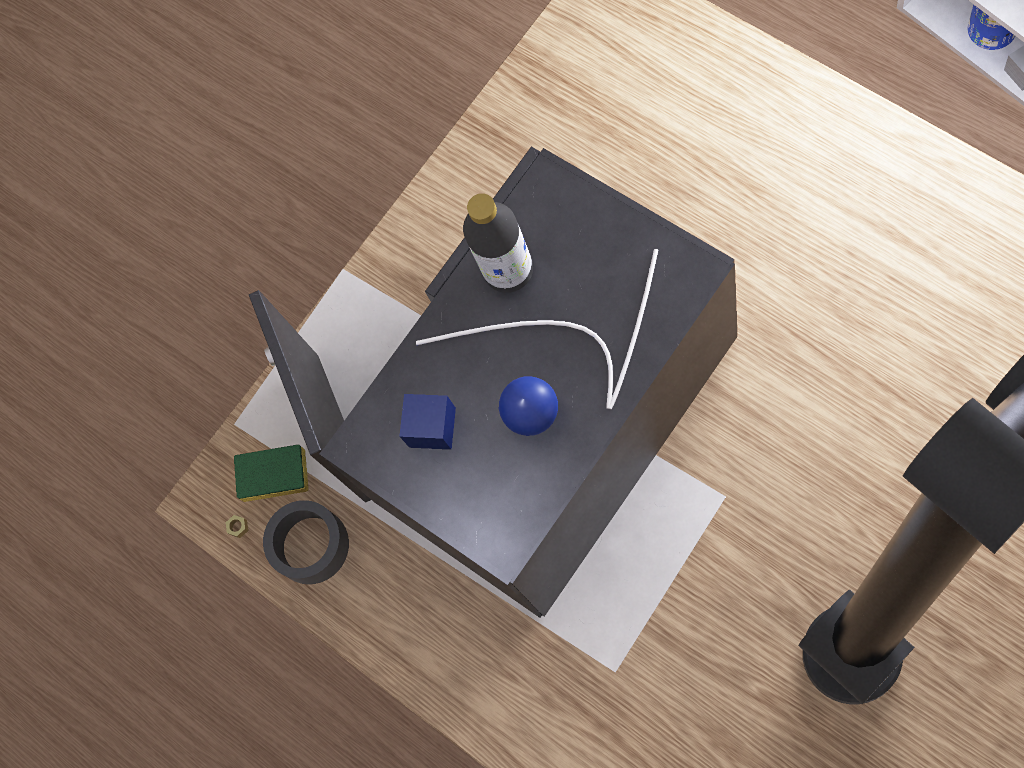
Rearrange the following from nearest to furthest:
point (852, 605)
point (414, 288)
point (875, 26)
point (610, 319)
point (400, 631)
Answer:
point (852, 605), point (610, 319), point (400, 631), point (414, 288), point (875, 26)

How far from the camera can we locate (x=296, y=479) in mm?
1960

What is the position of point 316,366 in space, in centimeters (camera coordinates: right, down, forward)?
(-26.1, -2.3, 197.1)

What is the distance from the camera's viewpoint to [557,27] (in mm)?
2128

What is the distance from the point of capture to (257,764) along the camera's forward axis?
250.7 cm

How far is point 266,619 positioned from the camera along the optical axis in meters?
2.578

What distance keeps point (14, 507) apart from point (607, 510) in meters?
1.348

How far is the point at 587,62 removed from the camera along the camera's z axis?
210.4cm

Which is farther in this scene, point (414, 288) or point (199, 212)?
point (199, 212)

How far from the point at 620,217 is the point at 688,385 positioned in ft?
0.808

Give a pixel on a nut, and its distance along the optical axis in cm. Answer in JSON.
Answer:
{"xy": [233, 522], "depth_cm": 198.0}

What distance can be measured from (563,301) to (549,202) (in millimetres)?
127

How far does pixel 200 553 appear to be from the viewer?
8.637 feet

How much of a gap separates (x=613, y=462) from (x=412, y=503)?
0.794 ft

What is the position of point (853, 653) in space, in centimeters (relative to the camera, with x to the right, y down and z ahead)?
(38.0, 30.0, 164.6)

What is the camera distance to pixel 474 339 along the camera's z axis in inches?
67.95

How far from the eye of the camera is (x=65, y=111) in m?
2.948

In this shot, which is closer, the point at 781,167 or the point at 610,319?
the point at 610,319
